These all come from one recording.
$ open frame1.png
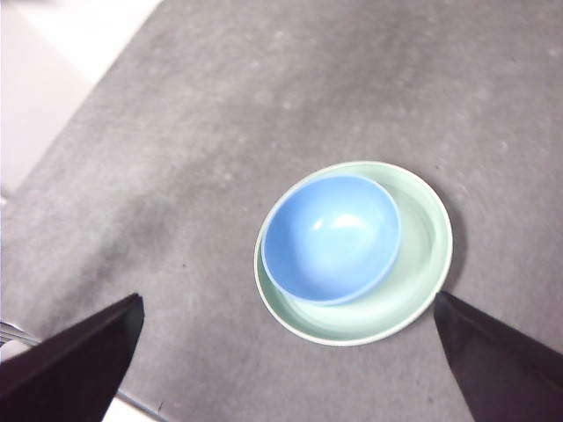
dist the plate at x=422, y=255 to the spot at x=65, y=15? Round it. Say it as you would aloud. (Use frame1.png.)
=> one hundred twenty-eight centimetres
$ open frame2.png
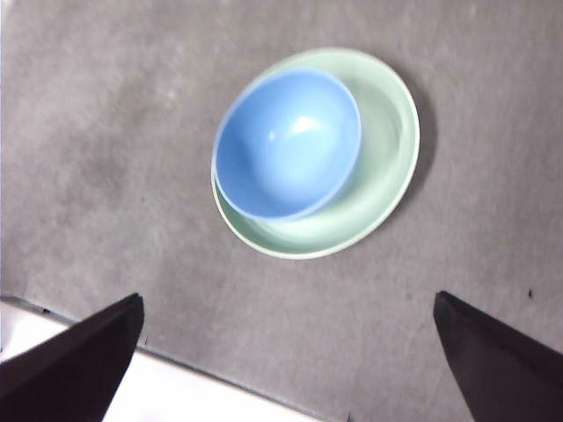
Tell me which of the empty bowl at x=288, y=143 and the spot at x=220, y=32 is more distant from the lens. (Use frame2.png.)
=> the spot at x=220, y=32
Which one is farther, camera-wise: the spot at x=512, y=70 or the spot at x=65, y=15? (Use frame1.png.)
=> the spot at x=65, y=15
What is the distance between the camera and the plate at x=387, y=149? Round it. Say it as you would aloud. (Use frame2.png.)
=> thirty-five centimetres
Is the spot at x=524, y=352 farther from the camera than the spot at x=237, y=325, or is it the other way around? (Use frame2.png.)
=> the spot at x=237, y=325
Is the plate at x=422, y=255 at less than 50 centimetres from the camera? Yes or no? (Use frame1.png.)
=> yes
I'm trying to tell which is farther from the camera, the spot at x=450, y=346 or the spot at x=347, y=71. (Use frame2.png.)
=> the spot at x=347, y=71
